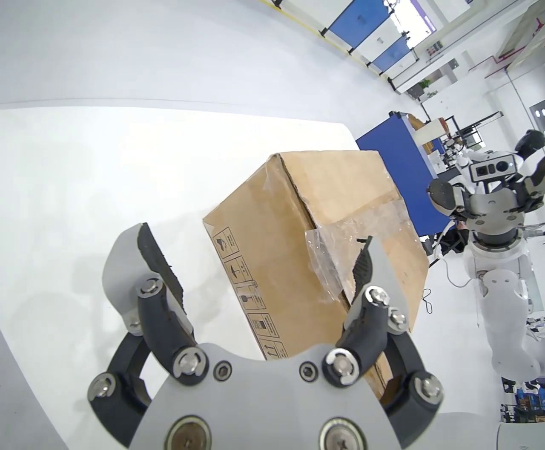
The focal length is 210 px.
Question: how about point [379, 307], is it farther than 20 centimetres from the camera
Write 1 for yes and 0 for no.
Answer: 0

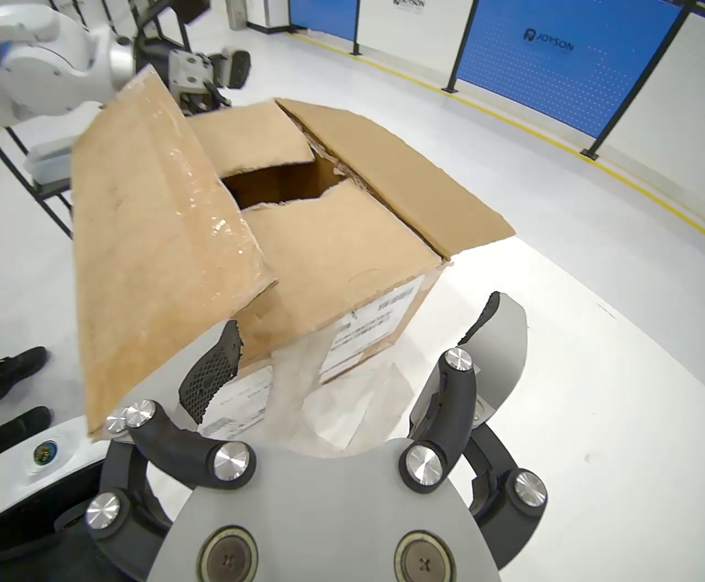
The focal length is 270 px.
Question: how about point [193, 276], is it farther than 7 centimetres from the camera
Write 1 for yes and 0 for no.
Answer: 1

